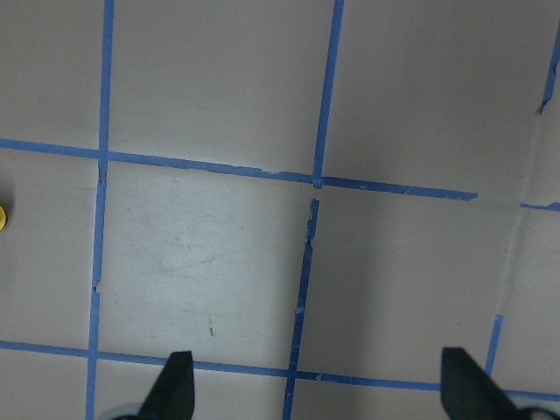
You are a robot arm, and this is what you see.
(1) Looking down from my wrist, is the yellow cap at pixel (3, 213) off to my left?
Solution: Yes
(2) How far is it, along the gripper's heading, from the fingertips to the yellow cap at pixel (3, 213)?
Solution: 11.8 inches
